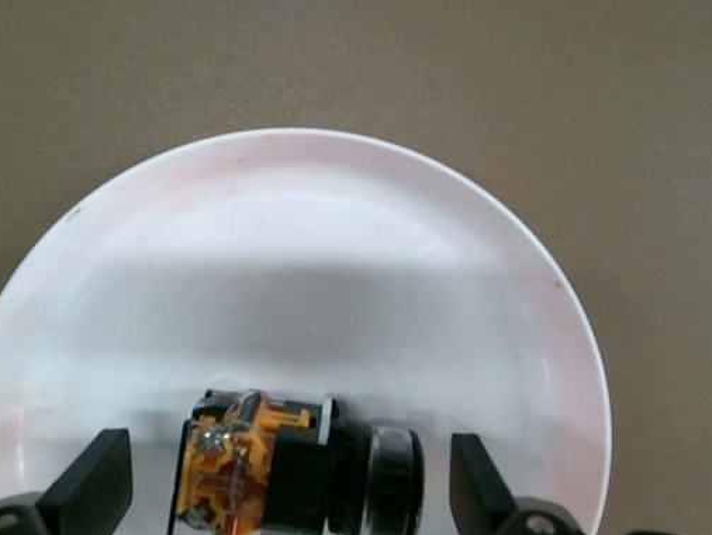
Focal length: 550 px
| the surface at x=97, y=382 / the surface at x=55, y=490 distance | 2.1 inches. |
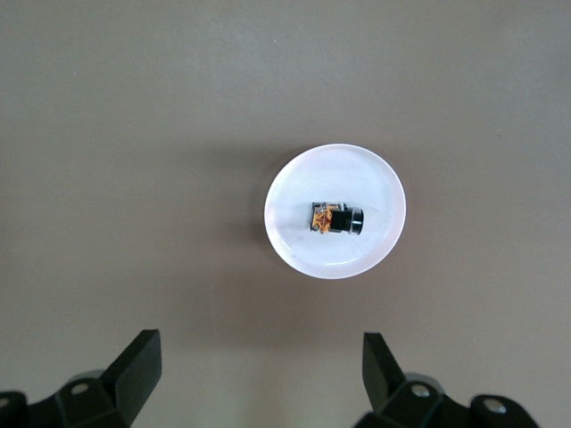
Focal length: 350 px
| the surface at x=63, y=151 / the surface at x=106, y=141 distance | 2.3 inches. |
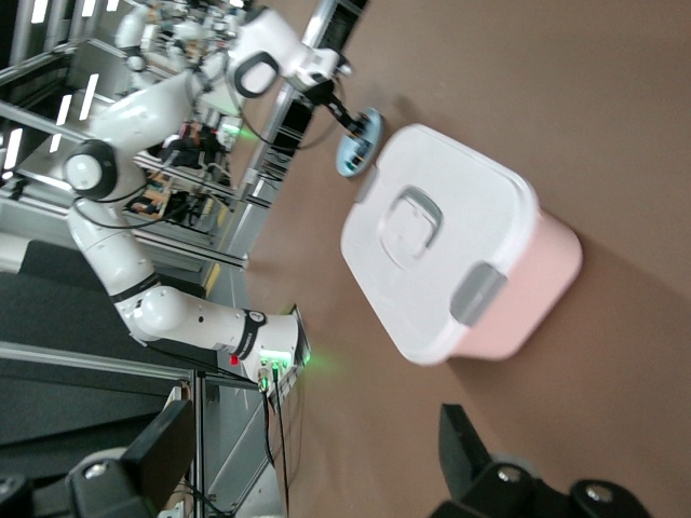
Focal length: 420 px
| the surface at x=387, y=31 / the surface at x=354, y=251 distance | 32.3 inches. |
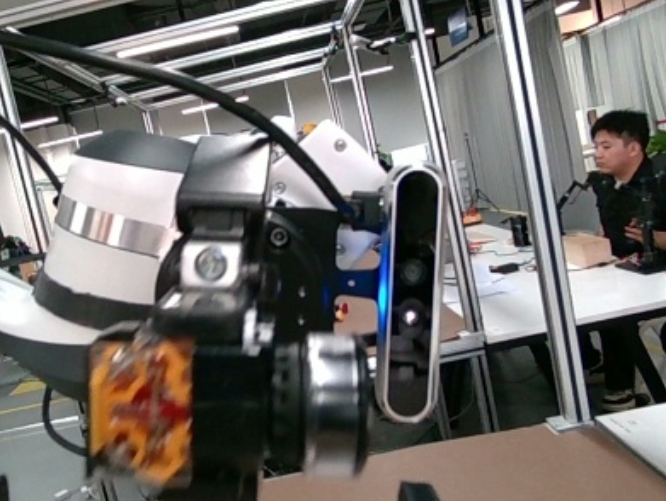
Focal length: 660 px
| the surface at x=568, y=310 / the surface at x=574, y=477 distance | 11.8 inches. |
